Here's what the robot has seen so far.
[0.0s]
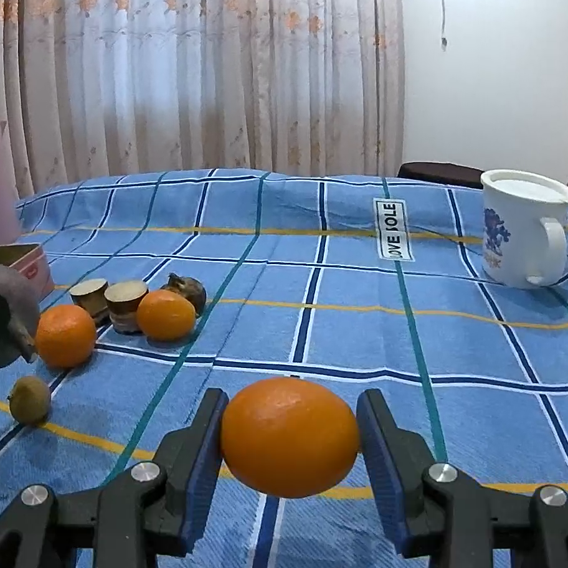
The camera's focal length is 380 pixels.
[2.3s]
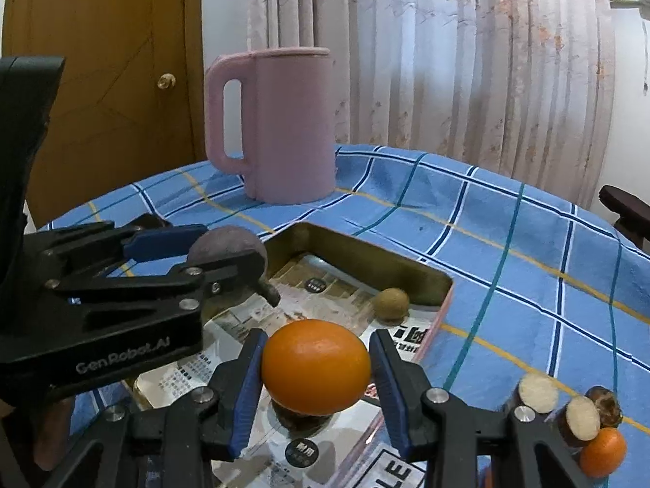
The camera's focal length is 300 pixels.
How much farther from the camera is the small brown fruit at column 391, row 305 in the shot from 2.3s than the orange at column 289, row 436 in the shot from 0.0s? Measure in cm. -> 12.5 centimetres
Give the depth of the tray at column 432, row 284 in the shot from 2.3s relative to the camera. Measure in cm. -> 21.6 centimetres
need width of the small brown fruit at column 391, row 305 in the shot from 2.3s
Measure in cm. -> 2.8 centimetres
